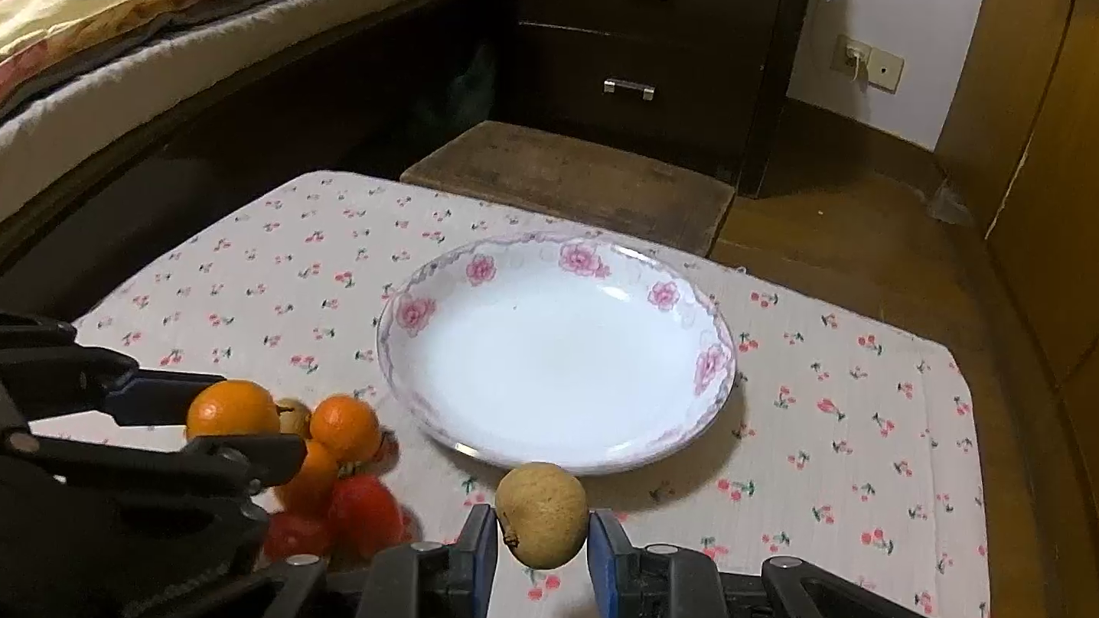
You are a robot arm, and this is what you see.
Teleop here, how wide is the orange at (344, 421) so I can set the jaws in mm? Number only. 35
